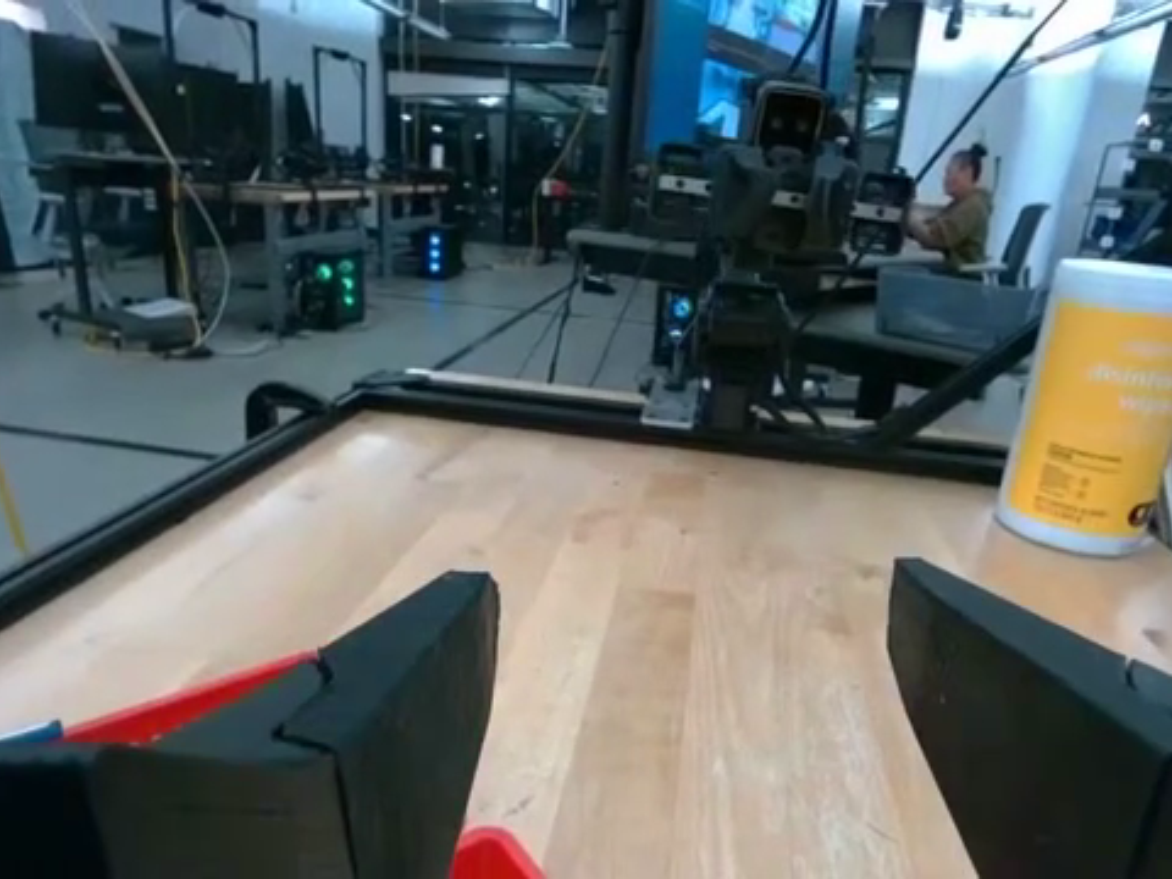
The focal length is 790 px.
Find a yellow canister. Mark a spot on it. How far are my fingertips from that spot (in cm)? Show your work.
Where the fingertips would meet: pixel (690, 585), depth ≈ 11.0 cm
Yellow canister: pixel (1104, 408), depth ≈ 56.2 cm
Forward = object depth − fingertip depth = 56.2 − 11.0 = 45.2 cm
Right of the fingertips ≈ 33.9 cm
Down from the fingertips ≈ -4.7 cm
Total distance = √(forward² + right² + down²) = √(45.2² + 33.9² + (-4.7)²) = 56.7 cm
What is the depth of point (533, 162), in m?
5.723
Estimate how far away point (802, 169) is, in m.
0.553
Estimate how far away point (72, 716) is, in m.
0.345
